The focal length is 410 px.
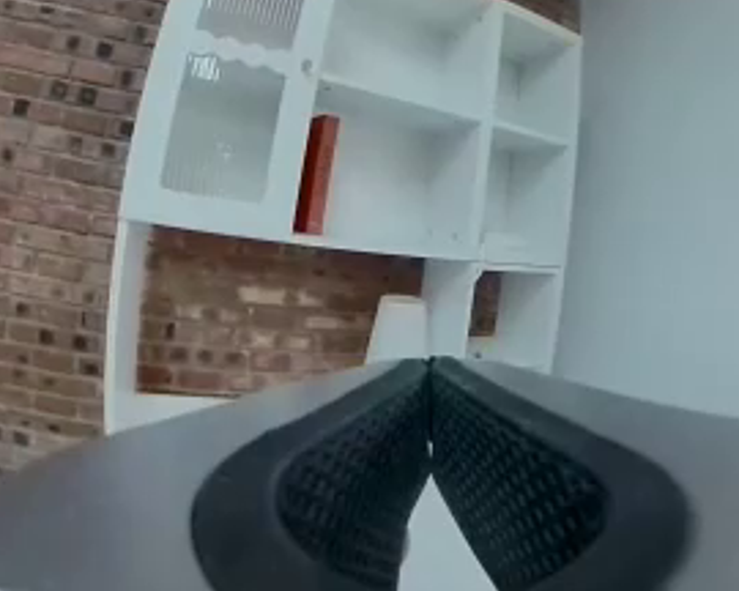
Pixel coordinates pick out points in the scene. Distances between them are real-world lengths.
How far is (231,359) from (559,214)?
3.088ft

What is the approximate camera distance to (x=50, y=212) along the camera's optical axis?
0.898m

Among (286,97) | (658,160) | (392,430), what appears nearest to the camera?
(392,430)

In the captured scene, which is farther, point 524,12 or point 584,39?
point 584,39

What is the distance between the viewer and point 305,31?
681 millimetres

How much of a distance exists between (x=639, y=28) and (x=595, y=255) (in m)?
0.825

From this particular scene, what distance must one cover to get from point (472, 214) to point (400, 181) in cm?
27.1

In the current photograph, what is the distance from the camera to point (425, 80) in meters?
1.026

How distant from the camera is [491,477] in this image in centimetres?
9.4

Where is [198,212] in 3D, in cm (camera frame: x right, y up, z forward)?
(-30.6, 13.6, 71.2)

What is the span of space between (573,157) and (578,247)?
1.502 ft

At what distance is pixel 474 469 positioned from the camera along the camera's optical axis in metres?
0.100

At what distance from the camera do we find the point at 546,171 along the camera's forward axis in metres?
1.053

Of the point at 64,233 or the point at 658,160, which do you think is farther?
the point at 658,160

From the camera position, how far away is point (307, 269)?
3.635 feet

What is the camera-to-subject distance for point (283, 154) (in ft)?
2.388

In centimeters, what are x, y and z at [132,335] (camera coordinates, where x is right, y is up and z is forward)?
(-51.8, -10.6, 89.4)

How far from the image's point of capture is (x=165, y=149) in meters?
0.669

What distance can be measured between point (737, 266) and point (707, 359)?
0.889ft

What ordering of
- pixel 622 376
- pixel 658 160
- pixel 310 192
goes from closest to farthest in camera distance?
pixel 310 192, pixel 658 160, pixel 622 376

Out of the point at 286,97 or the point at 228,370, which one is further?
the point at 228,370

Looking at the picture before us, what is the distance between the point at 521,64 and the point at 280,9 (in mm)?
824

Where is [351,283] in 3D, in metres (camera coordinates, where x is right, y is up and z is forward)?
(-0.049, 0.032, 1.156)
